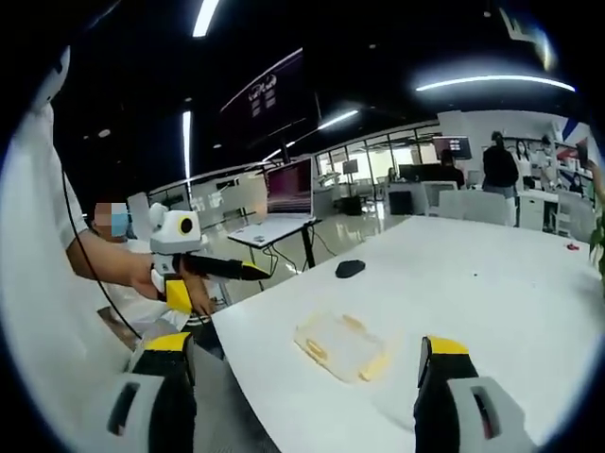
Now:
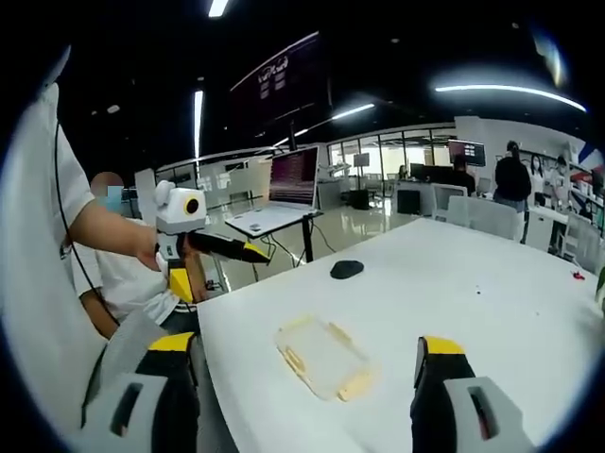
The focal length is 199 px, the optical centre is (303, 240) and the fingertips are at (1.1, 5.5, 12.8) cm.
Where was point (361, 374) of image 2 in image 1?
[378, 356]
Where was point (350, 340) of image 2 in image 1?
[364, 328]
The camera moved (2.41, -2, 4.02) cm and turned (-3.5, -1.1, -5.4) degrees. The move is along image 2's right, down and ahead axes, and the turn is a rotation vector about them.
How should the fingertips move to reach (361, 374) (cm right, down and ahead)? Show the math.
In image 1: (378, 356)
Lens distortion: too large to triangulate
Depth by eye ≈ 25.7 cm
Right of the camera ≈ 9.3 cm
Down from the camera ≈ 21.4 cm
From the fingertips = (right, down, depth) − fingertips = (9.3, 21.4, 25.7) − (1.1, 5.5, 12.8) = (8.2, 15.9, 12.9) cm
Would closing now pinch that exact spot? no
